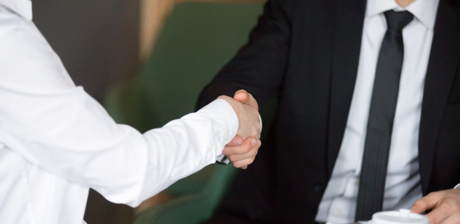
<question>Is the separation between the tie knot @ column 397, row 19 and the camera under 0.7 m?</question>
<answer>No</answer>
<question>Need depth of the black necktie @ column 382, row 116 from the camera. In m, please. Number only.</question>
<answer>1.5</answer>
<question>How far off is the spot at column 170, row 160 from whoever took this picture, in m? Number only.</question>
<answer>1.1</answer>
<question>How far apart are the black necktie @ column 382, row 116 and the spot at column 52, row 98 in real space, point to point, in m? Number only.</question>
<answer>0.7</answer>
